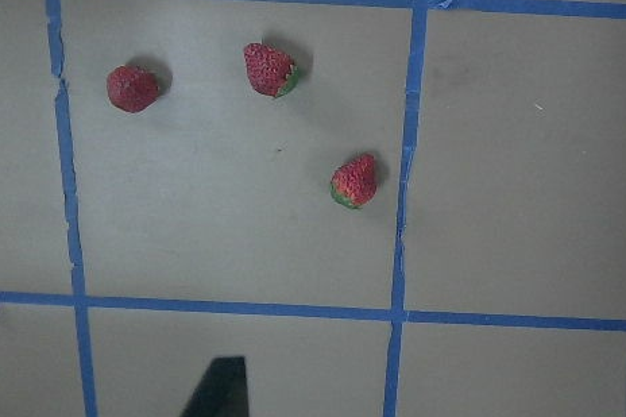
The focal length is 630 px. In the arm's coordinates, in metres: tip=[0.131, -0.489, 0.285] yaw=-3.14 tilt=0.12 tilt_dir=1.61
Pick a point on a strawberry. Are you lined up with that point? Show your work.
Strawberry: at (271, 72)
Where the gripper would land: (405, 132)
Gap right in the image ≈ -0.084 m
Gap up in the image ≈ 0.048 m
Image right, in the arm's axes = (cos(yaw), sin(yaw)) = (cos(-3.14), sin(-3.14)) = (-1.000, -0.002)
Image up, in the arm's axes = (-sin(yaw), cos(yaw)) = (0.002, -1.000)
Move = gap right · image right + gap up · image up = -0.084 · (-1.000, -0.002) + 0.048 · (0.002, -1.000) = (0.084, -0.048) m
New position = tip + move = (0.131, -0.489) + (0.084, -0.048) = (0.215, -0.537) m
Distance to move = √(0.084² + (-0.048)²) = 0.097 m
Lined up (within 0.02 m)? 0.097 ≥ 0.02, so no
